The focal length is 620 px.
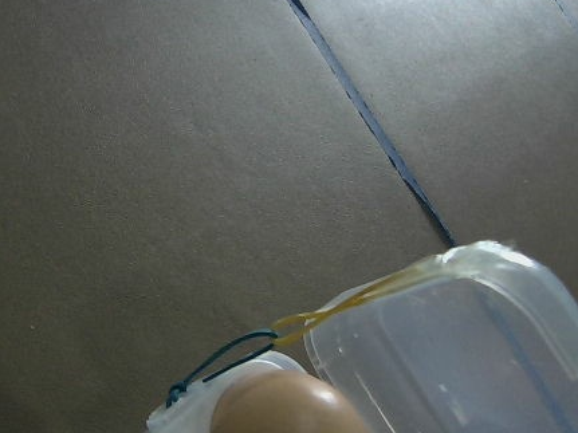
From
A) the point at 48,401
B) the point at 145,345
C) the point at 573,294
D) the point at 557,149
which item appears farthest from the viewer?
the point at 557,149

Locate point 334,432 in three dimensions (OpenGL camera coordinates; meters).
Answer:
(0.011, -0.052, -0.156)

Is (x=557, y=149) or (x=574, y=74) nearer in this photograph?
(x=557, y=149)

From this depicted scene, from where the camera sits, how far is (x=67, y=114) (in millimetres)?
259

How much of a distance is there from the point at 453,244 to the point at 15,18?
27.8 cm

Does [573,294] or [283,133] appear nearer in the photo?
[283,133]

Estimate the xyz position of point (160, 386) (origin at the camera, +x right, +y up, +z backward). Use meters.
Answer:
(-0.050, -0.065, -0.241)

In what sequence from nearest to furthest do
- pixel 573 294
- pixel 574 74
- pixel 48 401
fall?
pixel 48 401, pixel 573 294, pixel 574 74

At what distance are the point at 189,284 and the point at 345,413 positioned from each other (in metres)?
0.119

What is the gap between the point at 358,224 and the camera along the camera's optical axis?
347mm

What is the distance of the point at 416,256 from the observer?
1.202 feet

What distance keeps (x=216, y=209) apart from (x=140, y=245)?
0.045 m

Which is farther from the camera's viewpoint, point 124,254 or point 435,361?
point 124,254

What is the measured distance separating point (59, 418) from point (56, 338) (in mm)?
28

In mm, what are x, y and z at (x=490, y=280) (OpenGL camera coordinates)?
(55, -18, -180)

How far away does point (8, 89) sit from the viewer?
246 millimetres

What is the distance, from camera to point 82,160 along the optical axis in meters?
0.256

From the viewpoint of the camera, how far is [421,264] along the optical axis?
0.191 metres

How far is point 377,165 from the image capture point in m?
0.377

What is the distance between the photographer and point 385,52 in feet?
1.419

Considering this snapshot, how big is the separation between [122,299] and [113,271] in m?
0.012

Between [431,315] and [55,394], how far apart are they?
0.430ft

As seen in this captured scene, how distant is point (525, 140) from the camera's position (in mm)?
505
